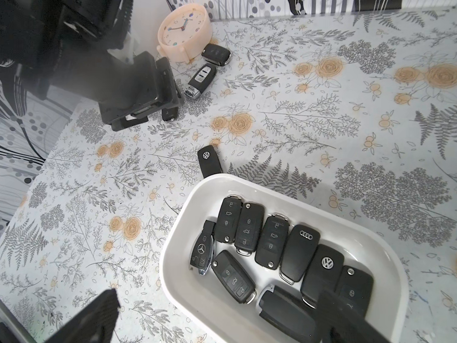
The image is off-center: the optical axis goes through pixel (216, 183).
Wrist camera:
Input: If the camera's axes are x right, y up, z backward, what are the coordinates of the car key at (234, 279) relative to the camera, in centimeters?
Output: (2.5, -11.8, -27.5)
